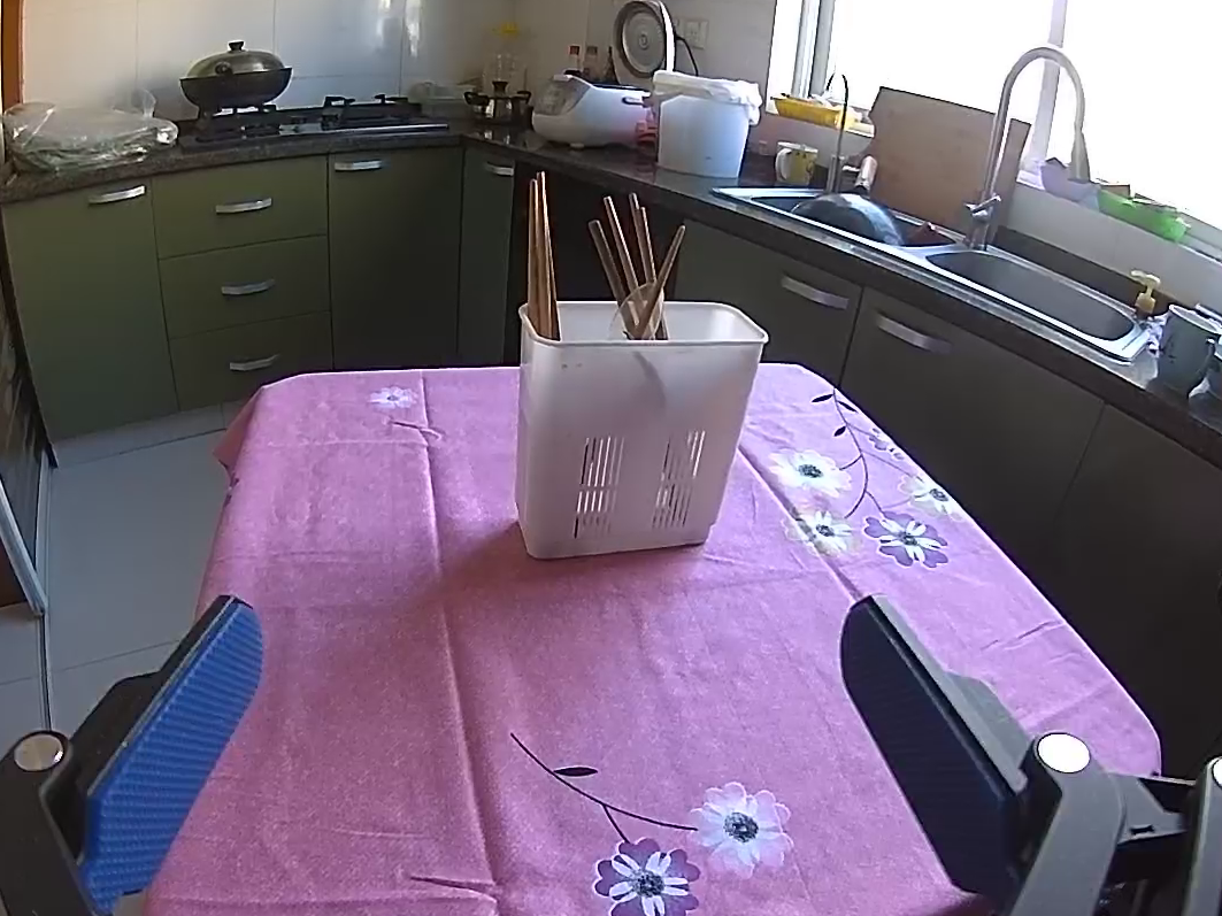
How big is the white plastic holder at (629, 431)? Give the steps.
Actual size ≈ 14.0 cm
Opposite edges: (519, 429), (740, 429)
Size in pixels = 740 - 519 = 221 px
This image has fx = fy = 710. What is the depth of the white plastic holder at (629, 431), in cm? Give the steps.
Depth = focal length · actual size / size in pixels = 710 · 14.0 / 221 = 45.0 cm
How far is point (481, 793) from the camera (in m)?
0.303
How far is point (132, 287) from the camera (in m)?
1.556
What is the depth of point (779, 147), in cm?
150.9
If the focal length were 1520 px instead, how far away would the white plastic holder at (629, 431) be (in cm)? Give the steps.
Depth = focal length · actual size / size in pixels = 1520 · 14.0 / 221 = 96.3 cm
